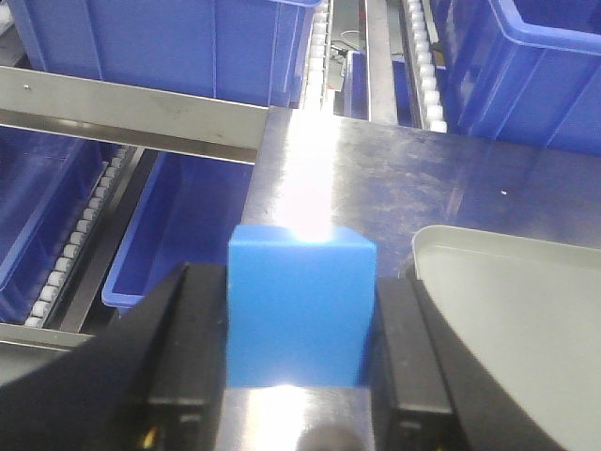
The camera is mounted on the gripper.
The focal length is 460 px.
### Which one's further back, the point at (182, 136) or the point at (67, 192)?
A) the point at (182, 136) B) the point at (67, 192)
B

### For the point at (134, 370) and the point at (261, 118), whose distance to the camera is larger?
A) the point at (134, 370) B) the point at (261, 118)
B

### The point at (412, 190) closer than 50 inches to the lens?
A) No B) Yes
B

